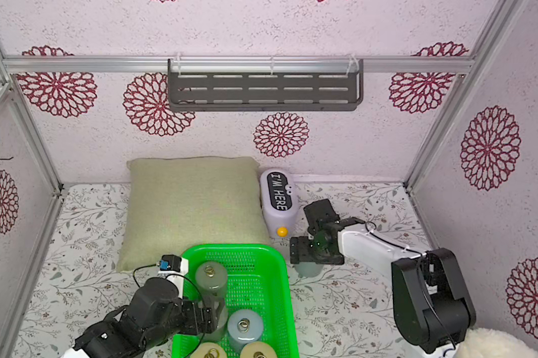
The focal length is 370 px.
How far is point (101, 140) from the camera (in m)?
1.15
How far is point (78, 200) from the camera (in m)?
1.21
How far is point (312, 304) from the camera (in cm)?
97.0
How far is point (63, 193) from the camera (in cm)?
125.8
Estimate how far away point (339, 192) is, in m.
1.23
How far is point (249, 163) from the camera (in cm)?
120.9
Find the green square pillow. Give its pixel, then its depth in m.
(210, 201), 1.019 m
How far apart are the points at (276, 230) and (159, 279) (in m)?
0.51
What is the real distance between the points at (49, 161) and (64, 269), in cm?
37.6
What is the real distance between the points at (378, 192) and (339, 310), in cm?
47.0
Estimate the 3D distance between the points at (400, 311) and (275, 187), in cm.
58.0
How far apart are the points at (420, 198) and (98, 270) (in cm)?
105.3
